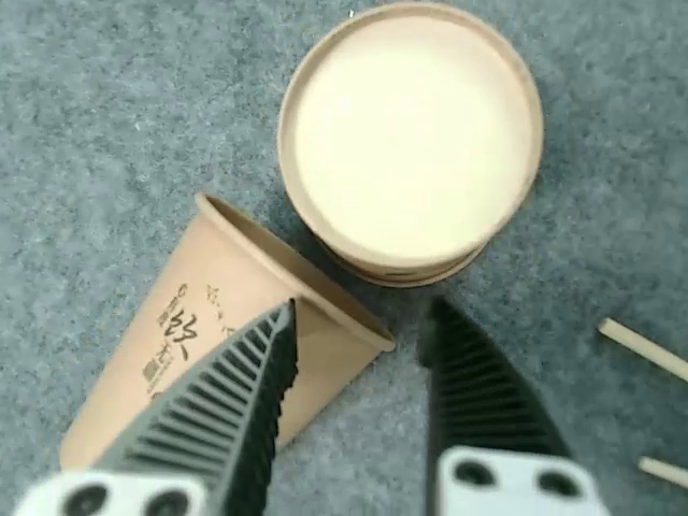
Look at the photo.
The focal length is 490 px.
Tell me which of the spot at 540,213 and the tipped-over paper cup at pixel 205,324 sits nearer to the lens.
The tipped-over paper cup at pixel 205,324
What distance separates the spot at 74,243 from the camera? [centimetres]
21.5 centimetres
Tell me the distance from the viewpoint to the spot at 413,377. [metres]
0.189 metres
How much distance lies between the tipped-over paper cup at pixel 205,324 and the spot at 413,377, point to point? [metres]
0.083 metres
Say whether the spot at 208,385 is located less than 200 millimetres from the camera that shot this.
Yep
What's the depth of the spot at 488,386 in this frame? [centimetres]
9.9 centimetres
